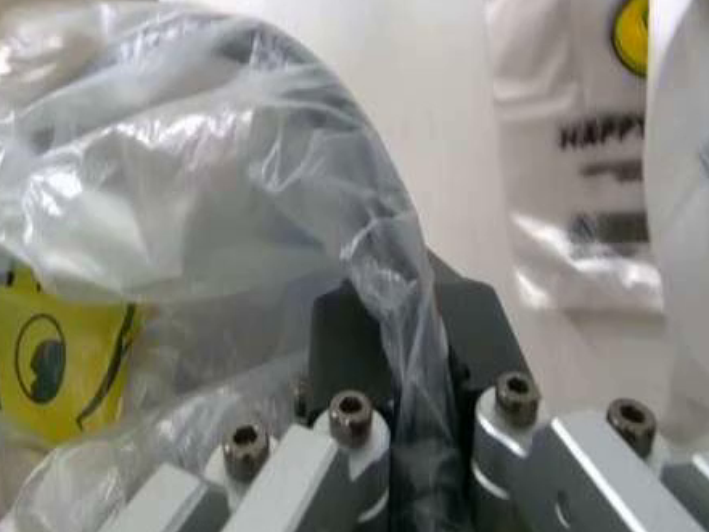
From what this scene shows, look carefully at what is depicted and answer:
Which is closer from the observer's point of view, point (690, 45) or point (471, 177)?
point (690, 45)

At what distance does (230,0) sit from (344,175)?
0.710 m

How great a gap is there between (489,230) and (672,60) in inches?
11.03

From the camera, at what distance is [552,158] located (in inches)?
17.83

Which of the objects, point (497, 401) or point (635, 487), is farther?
point (497, 401)

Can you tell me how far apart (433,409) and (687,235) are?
243mm

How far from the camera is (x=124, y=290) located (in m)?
0.139

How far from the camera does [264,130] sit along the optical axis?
12.2 centimetres

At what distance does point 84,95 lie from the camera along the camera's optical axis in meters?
0.146

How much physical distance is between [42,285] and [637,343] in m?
0.456

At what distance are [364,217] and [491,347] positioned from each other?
0.034 metres

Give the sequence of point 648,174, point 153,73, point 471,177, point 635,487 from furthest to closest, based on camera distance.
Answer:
point 471,177 → point 648,174 → point 153,73 → point 635,487

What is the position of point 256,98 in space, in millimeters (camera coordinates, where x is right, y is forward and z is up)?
(-24, 125, 30)

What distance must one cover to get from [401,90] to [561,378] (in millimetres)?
277

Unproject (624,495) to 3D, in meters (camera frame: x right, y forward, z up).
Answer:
(0.035, 0.069, -0.022)

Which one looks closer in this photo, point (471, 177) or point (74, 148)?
point (74, 148)

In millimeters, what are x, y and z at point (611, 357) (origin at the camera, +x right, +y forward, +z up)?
(232, 477, -62)

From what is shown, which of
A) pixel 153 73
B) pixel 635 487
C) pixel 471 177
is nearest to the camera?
pixel 635 487

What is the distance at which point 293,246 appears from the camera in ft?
0.427

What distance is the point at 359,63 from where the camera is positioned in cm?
59.8

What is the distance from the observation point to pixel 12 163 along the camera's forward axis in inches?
5.92

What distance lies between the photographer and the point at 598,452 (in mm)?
75

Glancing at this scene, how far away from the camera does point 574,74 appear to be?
41.4 cm
